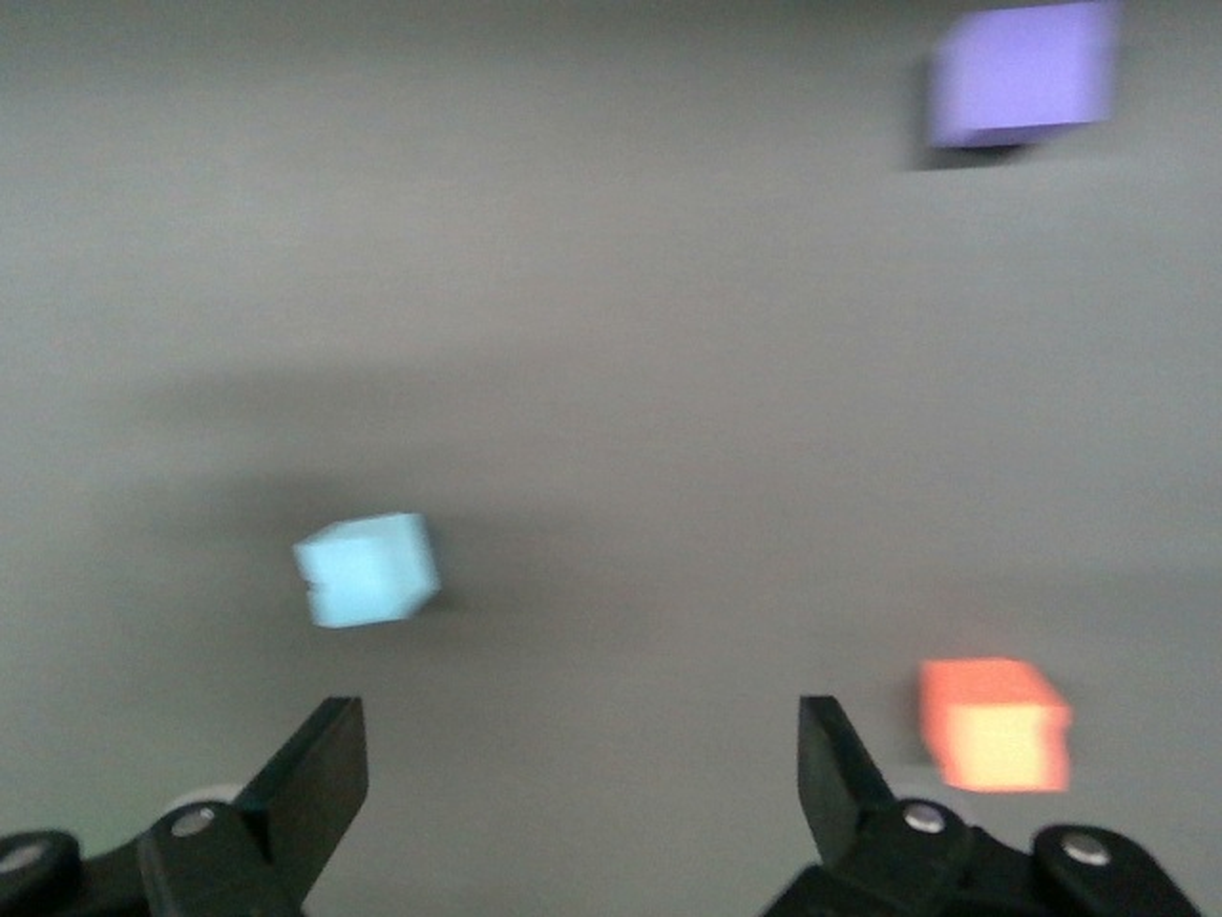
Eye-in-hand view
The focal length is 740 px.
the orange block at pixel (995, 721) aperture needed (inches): 4
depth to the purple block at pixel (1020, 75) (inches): 16
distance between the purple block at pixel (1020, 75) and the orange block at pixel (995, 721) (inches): 15
